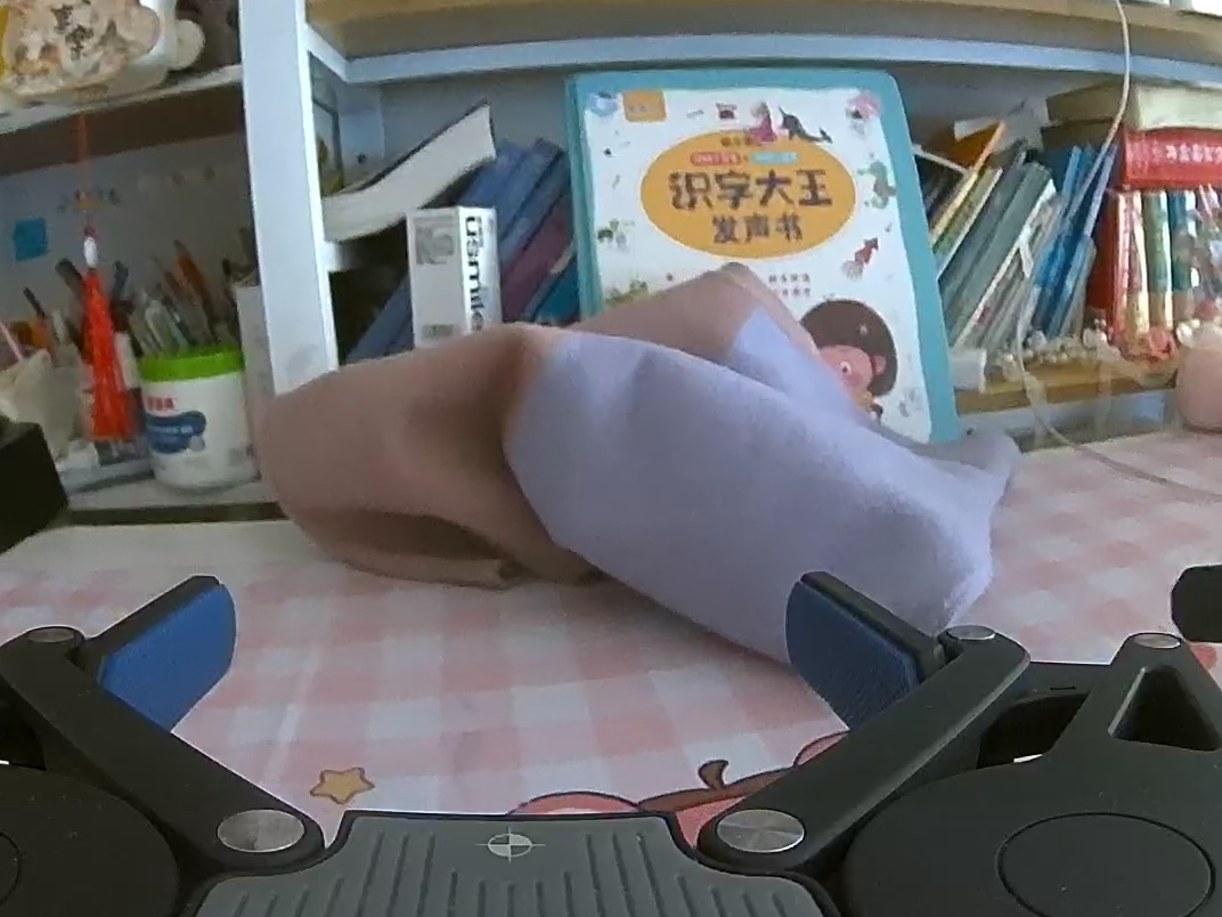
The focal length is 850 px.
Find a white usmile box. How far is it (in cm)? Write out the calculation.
Pixel: (456, 295)
Opposite edges: (409, 278), (498, 273)
Size in the image = sqrt((498 - 409)^2 + (278 - 273)^2) = 89 px
Real size ≈ 5.8 cm
Depth = focal length * real size / size in the image = 850 * 5.8 / 89 = 55.4 cm
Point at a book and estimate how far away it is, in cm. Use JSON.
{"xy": [691, 162], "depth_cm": 53.9}
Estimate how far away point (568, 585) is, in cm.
38.9
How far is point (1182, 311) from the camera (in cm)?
56.9
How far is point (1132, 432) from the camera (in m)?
0.511
